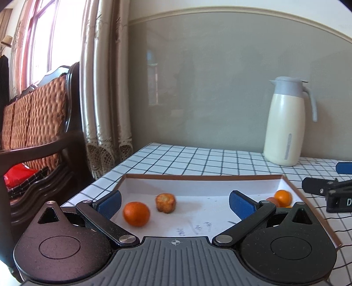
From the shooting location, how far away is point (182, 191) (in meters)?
0.319

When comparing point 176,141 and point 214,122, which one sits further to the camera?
point 176,141

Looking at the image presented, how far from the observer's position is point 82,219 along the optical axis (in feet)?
0.262

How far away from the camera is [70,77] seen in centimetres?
57.4

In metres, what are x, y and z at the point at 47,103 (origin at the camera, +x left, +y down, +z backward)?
(0.685, -0.260, -0.649)

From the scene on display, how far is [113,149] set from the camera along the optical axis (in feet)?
2.079

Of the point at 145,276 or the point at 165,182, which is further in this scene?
the point at 165,182

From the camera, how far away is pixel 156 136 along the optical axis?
690mm

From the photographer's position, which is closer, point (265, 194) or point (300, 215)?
point (300, 215)

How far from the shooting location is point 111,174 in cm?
41.4

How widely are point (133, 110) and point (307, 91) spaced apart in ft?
2.226

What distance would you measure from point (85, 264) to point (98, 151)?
0.642m

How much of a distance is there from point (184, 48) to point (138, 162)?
45.8 centimetres

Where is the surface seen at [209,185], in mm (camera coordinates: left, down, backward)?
(-66, 65, -313)

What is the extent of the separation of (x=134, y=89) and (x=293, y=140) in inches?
25.12

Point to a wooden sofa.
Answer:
[33, 132]

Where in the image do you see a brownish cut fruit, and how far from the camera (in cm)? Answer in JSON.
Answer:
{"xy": [165, 202], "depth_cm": 27.0}

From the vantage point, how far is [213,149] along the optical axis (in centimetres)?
58.7

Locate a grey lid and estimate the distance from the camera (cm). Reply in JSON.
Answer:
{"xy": [288, 87], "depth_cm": 37.6}

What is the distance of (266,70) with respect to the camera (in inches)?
18.84
